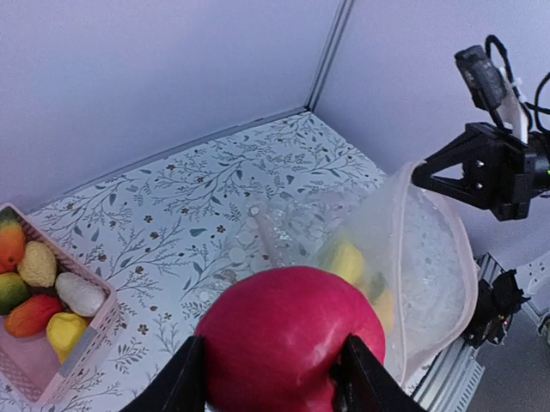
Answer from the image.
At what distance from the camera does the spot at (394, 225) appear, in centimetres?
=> 21.5 centimetres.
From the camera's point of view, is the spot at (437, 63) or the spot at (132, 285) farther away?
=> The spot at (437, 63).
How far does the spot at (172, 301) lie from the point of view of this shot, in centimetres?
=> 43.8 centimetres.
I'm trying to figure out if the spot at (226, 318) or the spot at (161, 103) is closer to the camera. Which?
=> The spot at (226, 318).
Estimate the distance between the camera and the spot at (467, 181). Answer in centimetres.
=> 23.6 centimetres.
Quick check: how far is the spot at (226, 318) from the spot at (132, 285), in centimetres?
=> 42.5 centimetres.
